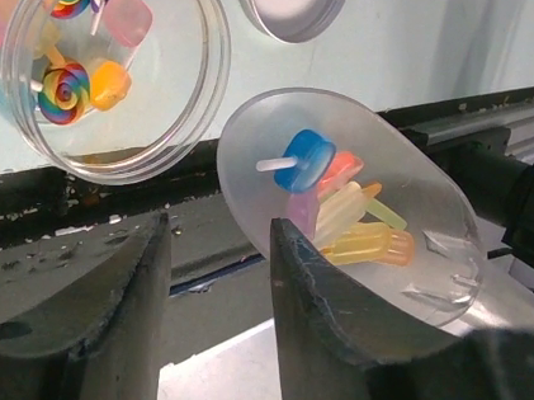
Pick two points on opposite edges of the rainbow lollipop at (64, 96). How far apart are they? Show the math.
Actual span ≈ 2.3 cm
Edges: (64, 67), (64, 123)
Apparent span = 123 - 67 = 56 px
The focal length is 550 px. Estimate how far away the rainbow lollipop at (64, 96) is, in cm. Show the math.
Distance from the camera = focal length * actual span / apparent span = 550 * 2.3 / 56 = 22.6 cm
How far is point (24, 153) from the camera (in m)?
0.236
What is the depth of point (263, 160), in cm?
17.4
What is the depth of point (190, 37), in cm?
27.3
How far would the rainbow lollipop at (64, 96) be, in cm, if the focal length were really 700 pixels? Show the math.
Distance from the camera = focal length * actual span / apparent span = 700 * 2.3 / 56 = 28.7 cm
